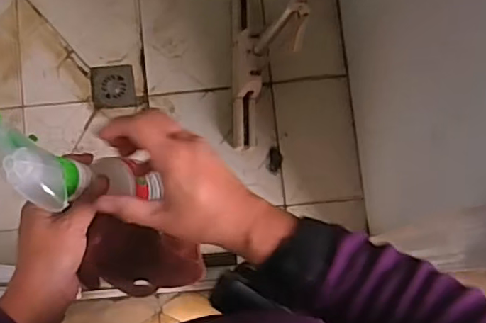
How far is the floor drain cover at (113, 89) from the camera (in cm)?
140.8
